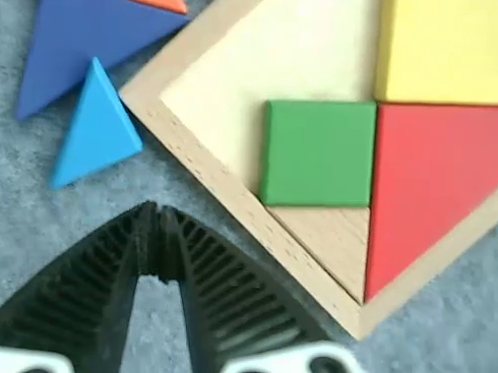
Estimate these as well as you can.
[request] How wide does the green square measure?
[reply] ~3.6 cm
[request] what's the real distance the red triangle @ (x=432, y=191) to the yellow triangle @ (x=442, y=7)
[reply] ~6.0 cm
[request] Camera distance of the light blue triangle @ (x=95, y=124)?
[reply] ~14.9 cm
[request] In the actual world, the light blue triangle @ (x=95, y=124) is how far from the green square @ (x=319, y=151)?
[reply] ~7.4 cm
